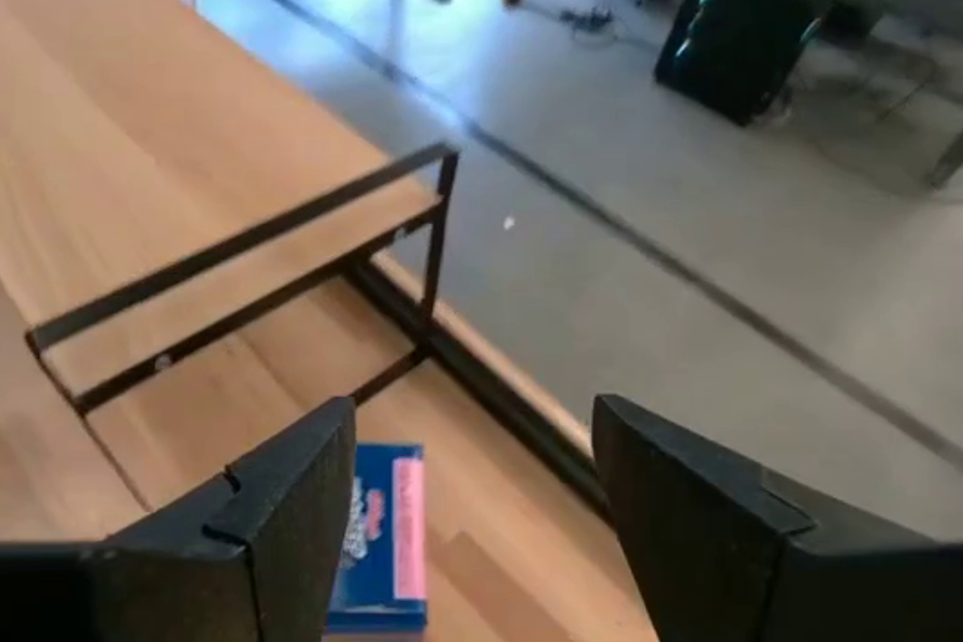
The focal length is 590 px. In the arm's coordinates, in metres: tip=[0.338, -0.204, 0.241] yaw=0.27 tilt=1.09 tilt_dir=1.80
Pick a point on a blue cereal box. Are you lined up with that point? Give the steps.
Blue cereal box: at (381, 579)
Where the gripper would land if it went straight down: (424, 616)
Error right in the picture ≈ -0.016 m
Error up in the picture ≈ 0.011 m
Picture right, in the arm's axes = (cos(yaw), sin(yaw)) = (cos(0.27), sin(0.27)) = (0.964, 0.267)
Picture up, in the arm's axes = (-sin(yaw), cos(yaw)) = (-0.267, 0.964)
Move = error right × picture right + error up × picture up = -0.016 × (0.964, 0.267) + 0.011 × (-0.267, 0.964) = (-0.018, 0.006) m
Goal = tip + move = (0.338, -0.204) + (-0.018, 0.006) = (0.320, -0.198) m
Distance to move = √((-0.018)² + 0.006²) = 0.019 m
Lined up (within 0.02 m)? 0.019 < 0.02, so yes
